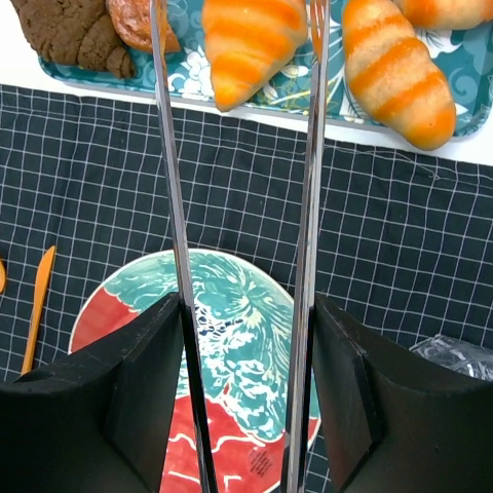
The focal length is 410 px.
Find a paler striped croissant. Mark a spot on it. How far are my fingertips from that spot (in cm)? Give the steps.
Where the fingertips would meet: pixel (245, 301), depth ≈ 14.9 cm
Paler striped croissant: pixel (254, 36), depth ≈ 28.9 cm
Forward = object depth − fingertip depth = 28.9 − 14.9 = 14.0 cm
Right of the fingertips ≈ 0.7 cm
Down from the fingertips ≈ -17.1 cm
Total distance = √(forward² + right² + down²) = √(14.0² + 0.7² + (-17.1)²) = 22.1 cm
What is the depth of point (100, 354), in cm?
8.7
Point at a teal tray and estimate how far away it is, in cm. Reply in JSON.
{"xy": [468, 55], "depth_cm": 31.3}
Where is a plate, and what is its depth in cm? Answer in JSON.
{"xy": [244, 310], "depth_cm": 33.4}
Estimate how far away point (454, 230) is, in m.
0.320
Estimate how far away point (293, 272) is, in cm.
33.2
